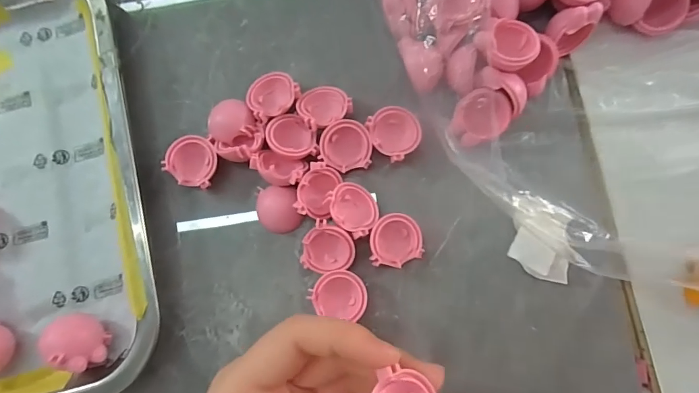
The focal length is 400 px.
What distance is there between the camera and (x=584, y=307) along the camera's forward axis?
0.228 metres

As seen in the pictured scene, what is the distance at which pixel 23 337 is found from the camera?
23.1 centimetres

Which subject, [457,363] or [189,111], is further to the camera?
[189,111]

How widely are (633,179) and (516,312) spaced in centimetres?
10.4

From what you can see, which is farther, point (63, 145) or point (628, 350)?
point (63, 145)

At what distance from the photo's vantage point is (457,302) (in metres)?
0.230

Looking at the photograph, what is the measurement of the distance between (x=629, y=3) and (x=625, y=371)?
20.6cm

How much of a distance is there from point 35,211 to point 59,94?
0.075 m

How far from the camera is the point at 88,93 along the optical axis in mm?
257

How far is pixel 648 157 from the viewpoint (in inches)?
9.15

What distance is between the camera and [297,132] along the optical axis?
9.49 inches

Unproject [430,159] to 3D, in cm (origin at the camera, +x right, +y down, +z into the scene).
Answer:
(4.9, -2.3, 24.4)

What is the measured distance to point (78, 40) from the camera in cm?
26.3

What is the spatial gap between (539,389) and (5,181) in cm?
33.7

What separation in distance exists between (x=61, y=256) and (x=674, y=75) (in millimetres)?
379

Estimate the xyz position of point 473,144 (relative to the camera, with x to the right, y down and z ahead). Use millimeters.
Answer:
(72, -30, 234)

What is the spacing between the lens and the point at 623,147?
0.236 m

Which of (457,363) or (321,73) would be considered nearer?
(457,363)

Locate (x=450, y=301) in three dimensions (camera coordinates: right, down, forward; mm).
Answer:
(58, 60, 230)

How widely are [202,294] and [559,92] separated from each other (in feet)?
0.813

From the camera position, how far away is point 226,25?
26.3 cm
